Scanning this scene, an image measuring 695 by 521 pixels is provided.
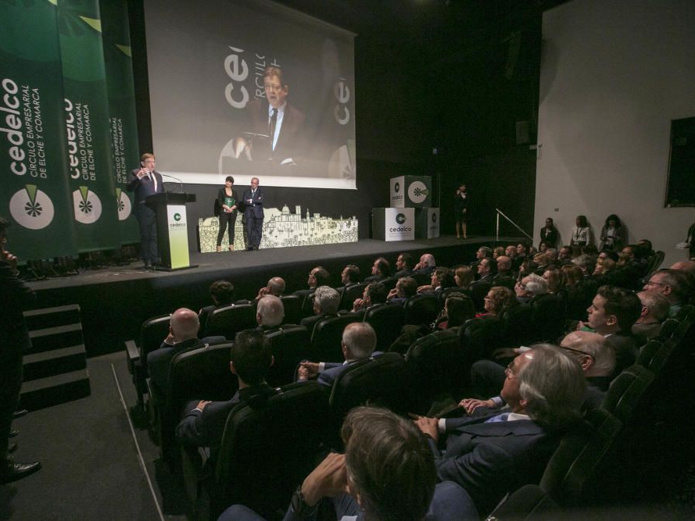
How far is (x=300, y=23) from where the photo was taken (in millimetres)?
7304

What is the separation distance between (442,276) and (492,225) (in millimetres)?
8435

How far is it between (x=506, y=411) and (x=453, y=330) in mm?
902

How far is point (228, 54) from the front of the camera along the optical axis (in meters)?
6.42

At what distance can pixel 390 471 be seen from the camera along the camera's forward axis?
23.7 inches

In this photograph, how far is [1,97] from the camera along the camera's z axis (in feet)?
11.6

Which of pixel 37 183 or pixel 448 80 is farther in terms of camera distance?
pixel 448 80

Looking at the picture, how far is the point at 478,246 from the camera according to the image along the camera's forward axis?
7914 mm

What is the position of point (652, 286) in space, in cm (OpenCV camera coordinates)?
(223, 19, 263)

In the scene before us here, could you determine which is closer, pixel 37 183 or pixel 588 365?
pixel 588 365

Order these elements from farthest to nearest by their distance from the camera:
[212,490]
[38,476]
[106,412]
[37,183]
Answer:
[37,183]
[106,412]
[38,476]
[212,490]

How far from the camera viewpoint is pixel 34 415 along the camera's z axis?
2.40m

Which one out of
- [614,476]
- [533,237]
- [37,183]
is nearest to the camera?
[614,476]

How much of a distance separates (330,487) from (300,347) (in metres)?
1.31

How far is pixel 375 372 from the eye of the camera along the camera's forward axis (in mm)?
1477

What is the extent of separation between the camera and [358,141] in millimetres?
9013

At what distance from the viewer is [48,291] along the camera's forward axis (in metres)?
3.10

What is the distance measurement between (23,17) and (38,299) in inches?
114

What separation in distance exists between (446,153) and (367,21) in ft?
14.6

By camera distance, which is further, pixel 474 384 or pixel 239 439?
pixel 474 384

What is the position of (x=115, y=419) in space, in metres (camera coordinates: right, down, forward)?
(-1.48, 1.02, 2.34)

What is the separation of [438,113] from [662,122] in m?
5.30

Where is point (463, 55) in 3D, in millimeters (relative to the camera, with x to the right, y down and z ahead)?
(3160, -5544, 9809)
